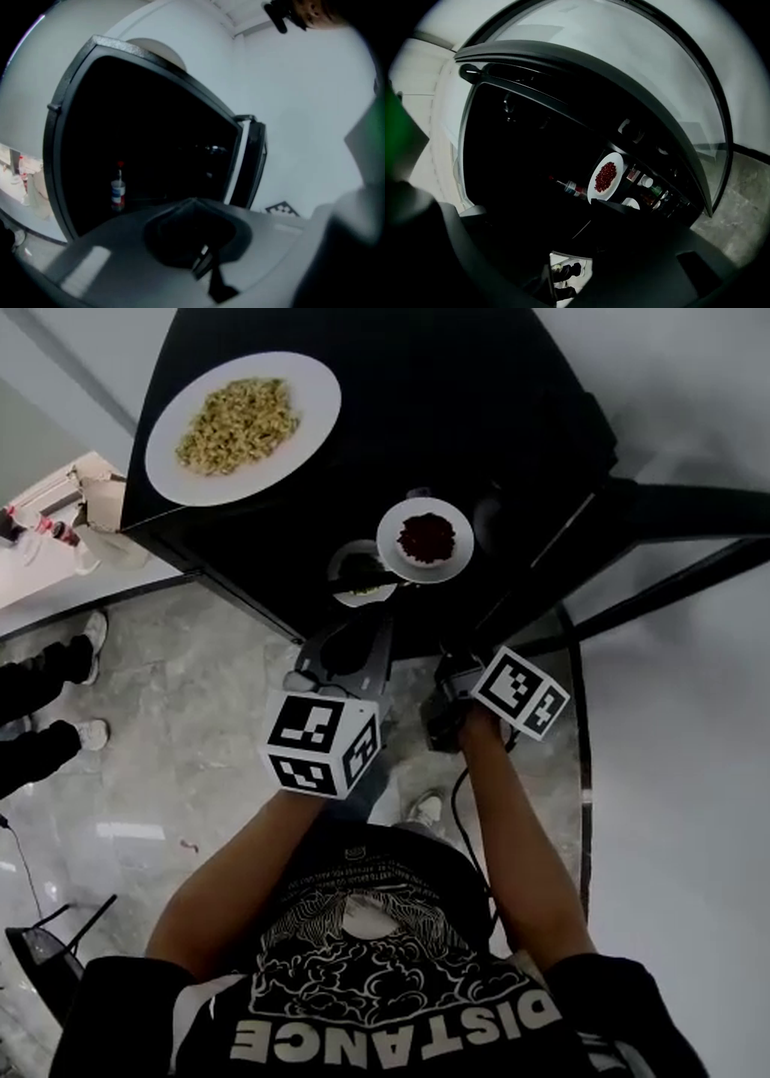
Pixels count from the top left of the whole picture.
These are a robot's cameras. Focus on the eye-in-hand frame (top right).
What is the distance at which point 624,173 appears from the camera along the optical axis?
0.181 meters

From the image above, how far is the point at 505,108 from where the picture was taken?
142mm

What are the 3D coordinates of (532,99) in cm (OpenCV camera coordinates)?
(-6.1, -7.5, 10.5)

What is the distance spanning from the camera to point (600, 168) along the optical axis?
276mm

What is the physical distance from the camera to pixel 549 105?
10.7 cm

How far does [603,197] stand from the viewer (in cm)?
18.6

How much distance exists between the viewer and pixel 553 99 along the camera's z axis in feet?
0.346

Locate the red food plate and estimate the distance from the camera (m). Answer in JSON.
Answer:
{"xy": [606, 176], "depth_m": 0.222}

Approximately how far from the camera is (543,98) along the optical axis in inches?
4.14

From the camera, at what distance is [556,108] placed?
0.353 ft
